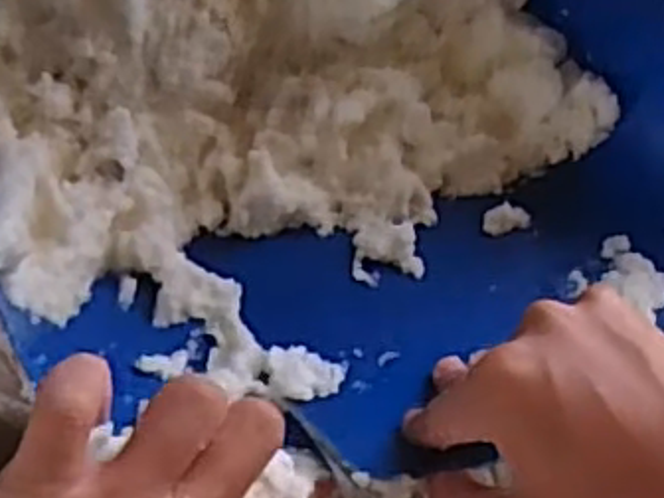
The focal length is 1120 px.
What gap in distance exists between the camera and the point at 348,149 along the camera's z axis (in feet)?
1.716

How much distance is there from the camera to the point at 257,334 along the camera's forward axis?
495 millimetres

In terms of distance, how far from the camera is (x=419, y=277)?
0.510 metres

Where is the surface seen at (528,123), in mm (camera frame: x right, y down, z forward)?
(96, -61, 534)

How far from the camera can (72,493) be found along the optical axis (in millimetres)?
359

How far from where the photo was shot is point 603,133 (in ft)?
1.729

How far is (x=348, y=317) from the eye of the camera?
0.500m

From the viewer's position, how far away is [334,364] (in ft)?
1.583

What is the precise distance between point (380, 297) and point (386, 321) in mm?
13

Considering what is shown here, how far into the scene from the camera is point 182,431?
0.370m

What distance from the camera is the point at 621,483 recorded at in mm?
345

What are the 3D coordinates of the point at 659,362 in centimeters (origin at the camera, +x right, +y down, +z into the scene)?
(11.0, 3.8, 36.6)

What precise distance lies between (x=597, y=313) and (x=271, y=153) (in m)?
0.193

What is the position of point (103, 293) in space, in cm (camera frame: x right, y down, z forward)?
(-9.4, 1.8, 49.9)

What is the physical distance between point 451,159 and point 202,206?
0.117 meters
